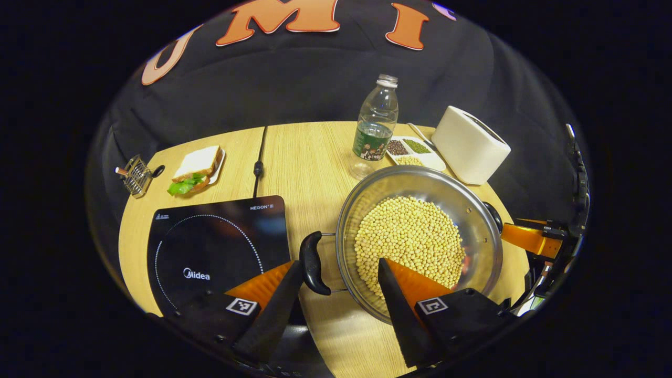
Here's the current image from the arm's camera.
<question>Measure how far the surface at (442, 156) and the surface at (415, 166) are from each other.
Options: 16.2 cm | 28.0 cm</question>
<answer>28.0 cm</answer>
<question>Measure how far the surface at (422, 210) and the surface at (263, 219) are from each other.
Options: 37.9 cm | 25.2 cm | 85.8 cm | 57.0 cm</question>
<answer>25.2 cm</answer>
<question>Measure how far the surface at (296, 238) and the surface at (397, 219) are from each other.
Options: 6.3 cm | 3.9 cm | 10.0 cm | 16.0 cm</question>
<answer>16.0 cm</answer>
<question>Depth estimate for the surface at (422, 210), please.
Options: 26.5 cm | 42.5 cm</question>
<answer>26.5 cm</answer>
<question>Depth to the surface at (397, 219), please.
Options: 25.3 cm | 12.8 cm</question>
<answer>25.3 cm</answer>
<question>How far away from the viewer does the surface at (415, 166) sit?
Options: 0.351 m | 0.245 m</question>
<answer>0.245 m</answer>
